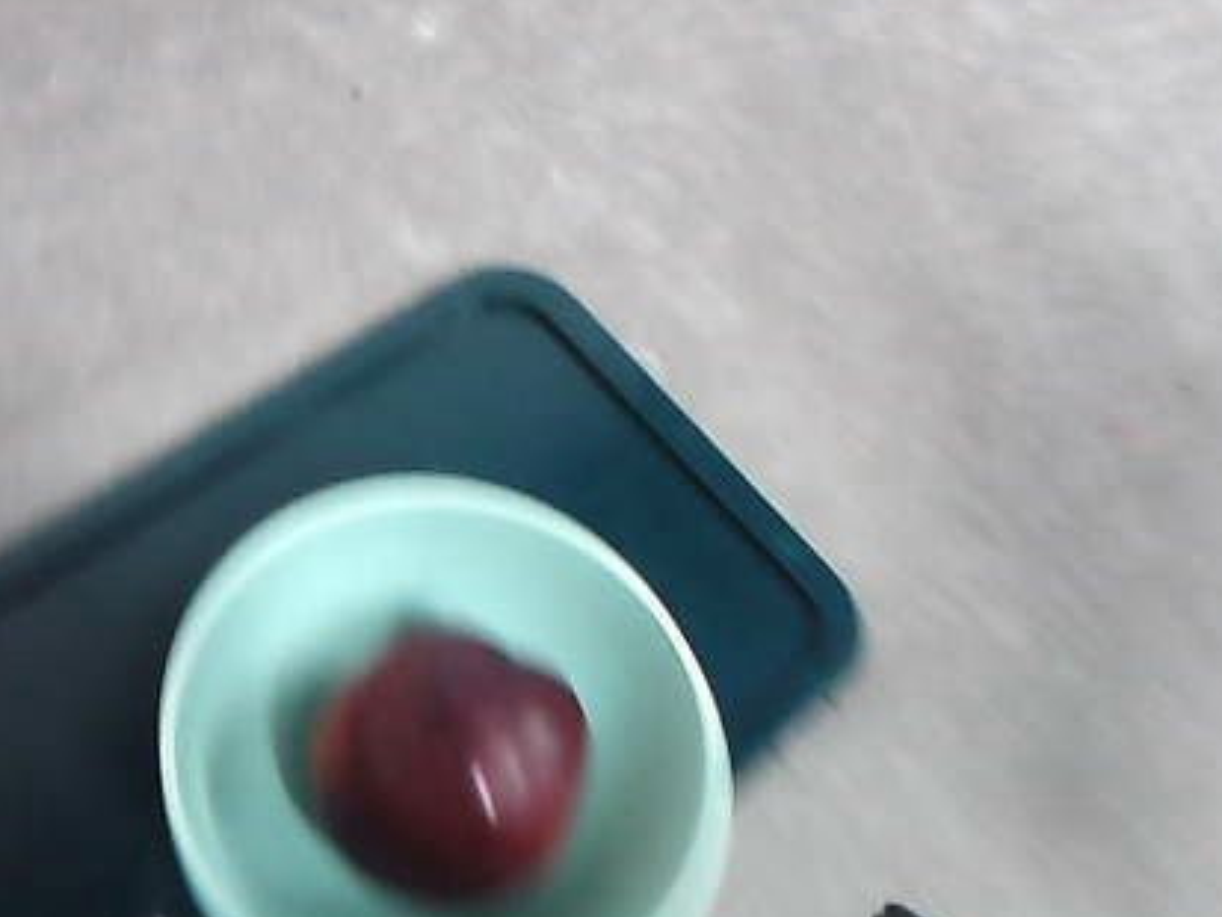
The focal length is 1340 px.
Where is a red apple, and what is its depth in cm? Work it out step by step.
Position in the image: (451, 752)
Edges: (327, 708), (565, 827)
Apparent size = sqrt((565 - 327)^2 + (827 - 708)^2) = 266 px
True size: about 5.8 cm
Distance from the camera = focal length * true size / apparent size = 1340 * 5.8 / 266 = 29.2 cm
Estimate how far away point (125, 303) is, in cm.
37.8
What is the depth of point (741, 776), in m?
0.36
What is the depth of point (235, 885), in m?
0.28
